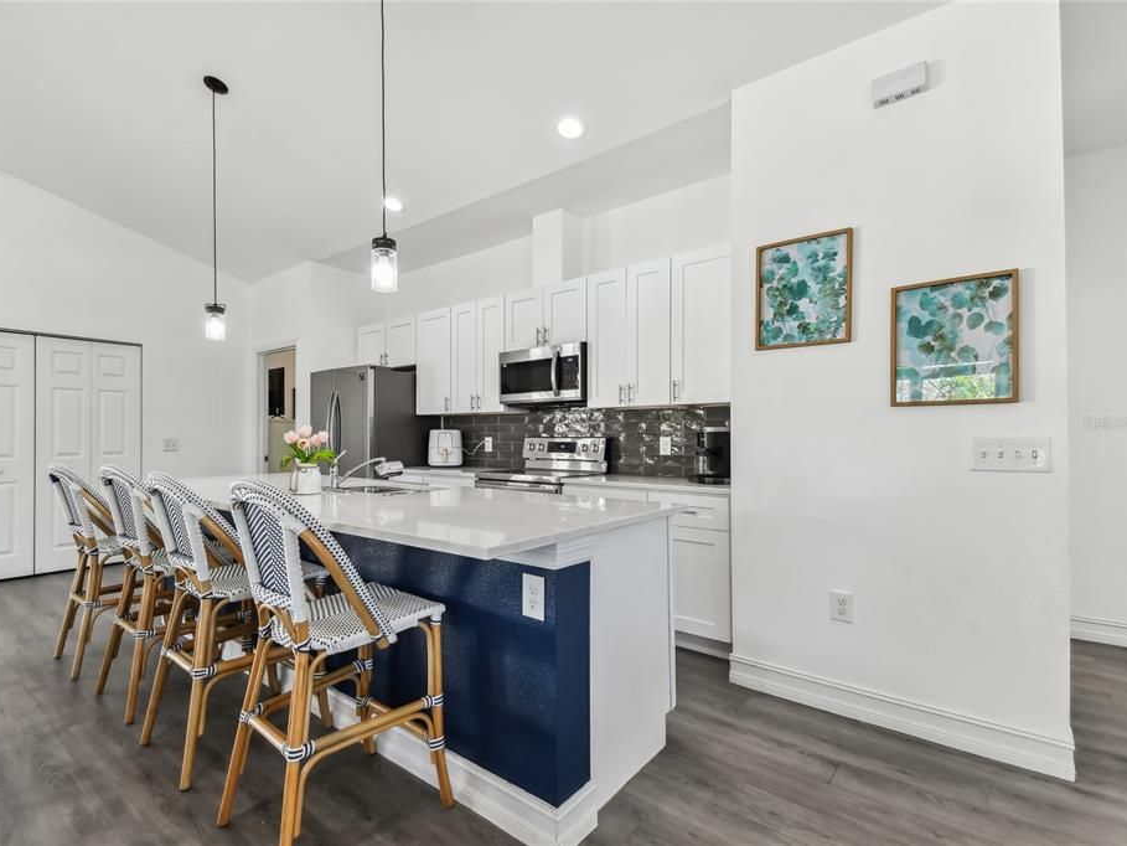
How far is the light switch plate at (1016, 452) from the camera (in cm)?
211.5
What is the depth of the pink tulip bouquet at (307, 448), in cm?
266.0
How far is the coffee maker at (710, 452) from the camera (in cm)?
335.5
